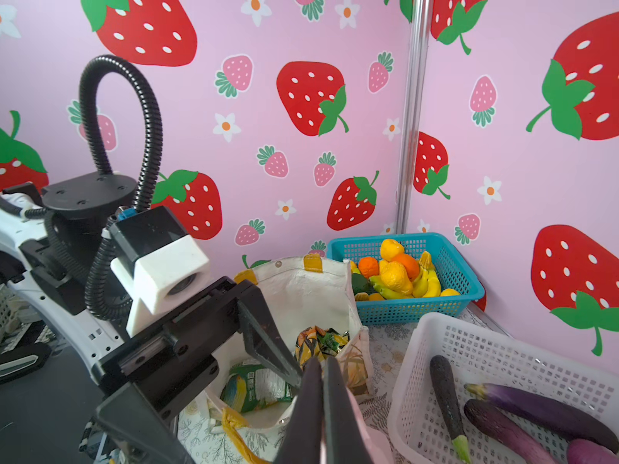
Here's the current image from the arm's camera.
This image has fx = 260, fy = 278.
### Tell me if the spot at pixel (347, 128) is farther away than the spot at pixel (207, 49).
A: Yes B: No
A

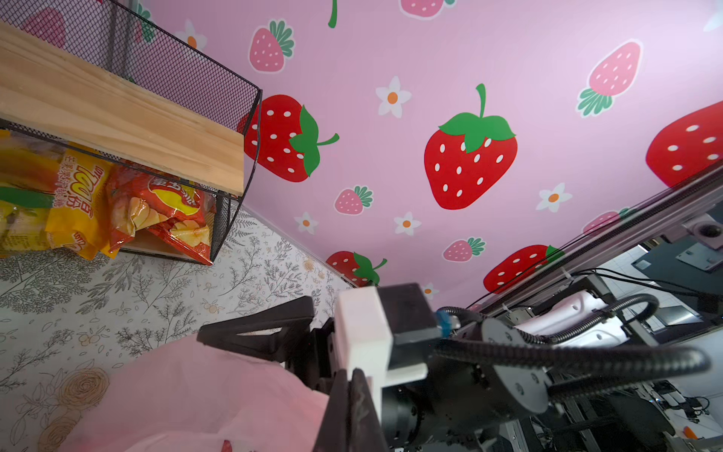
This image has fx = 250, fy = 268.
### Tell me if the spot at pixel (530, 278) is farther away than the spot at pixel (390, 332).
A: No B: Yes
B

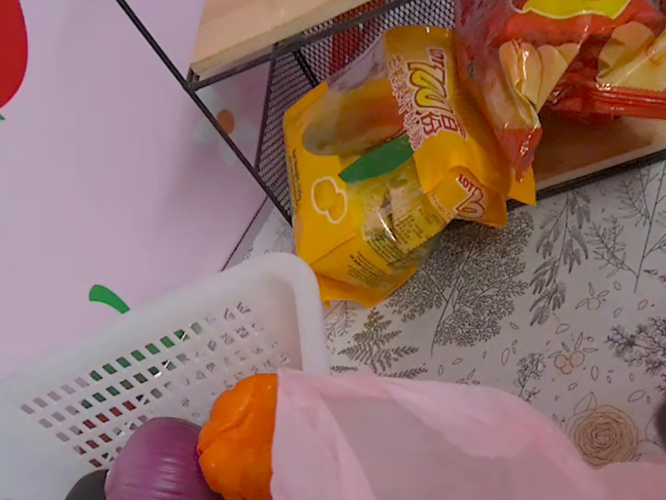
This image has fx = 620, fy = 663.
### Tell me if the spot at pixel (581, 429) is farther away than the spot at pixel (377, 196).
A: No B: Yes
A

